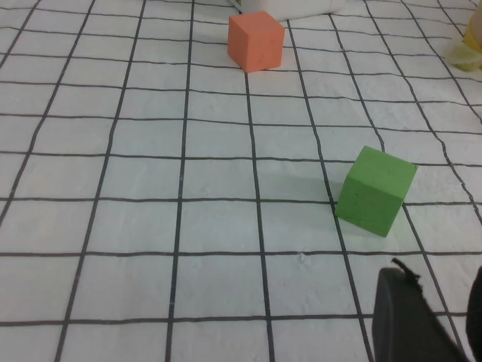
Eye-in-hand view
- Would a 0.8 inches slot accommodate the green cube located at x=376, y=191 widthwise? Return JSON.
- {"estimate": false}
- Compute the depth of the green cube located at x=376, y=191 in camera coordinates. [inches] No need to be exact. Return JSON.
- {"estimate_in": 10}
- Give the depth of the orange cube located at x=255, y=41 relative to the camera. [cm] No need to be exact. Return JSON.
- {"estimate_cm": 37}
